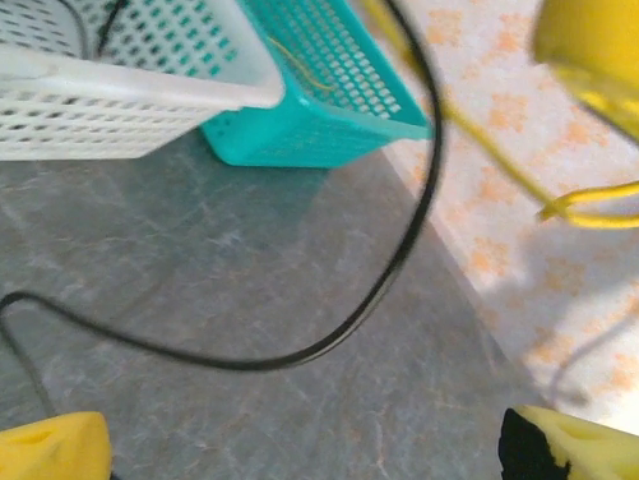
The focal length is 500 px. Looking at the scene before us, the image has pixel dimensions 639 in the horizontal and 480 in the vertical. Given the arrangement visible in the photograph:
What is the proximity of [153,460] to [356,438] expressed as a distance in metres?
0.155

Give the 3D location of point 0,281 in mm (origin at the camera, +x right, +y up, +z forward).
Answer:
(-148, -19, 224)

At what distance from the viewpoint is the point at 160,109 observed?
0.258 metres

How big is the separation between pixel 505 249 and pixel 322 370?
40.7 centimetres

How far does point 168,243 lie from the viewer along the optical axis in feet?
1.036

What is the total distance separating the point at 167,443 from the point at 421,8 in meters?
0.639

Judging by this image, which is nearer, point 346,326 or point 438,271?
point 346,326

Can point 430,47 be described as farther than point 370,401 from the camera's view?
Yes

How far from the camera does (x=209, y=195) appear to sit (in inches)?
14.68

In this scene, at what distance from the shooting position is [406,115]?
0.536m

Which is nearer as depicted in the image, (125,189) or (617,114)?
(617,114)

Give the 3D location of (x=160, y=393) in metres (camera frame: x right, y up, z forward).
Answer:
(-0.082, -0.079, 0.252)

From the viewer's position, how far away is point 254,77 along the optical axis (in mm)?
305

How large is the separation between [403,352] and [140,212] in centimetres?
26.2

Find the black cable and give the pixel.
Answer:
(281, 363)

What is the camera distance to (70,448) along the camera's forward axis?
0.258ft

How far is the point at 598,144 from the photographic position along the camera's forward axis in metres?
0.604

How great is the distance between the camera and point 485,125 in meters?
0.663
